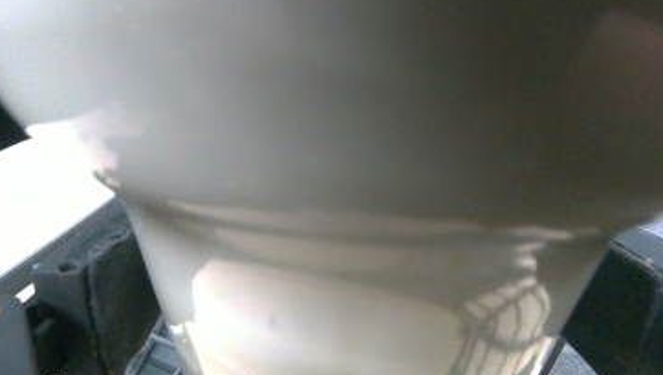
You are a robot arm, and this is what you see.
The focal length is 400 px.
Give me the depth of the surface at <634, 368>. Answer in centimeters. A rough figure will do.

7 cm

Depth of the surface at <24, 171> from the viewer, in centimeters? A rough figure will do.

41 cm

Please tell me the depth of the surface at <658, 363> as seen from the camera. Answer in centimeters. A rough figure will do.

7 cm

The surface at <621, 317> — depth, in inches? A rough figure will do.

3 in

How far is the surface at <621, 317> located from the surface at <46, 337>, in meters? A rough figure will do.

0.10 m

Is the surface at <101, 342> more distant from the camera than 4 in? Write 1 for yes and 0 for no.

0

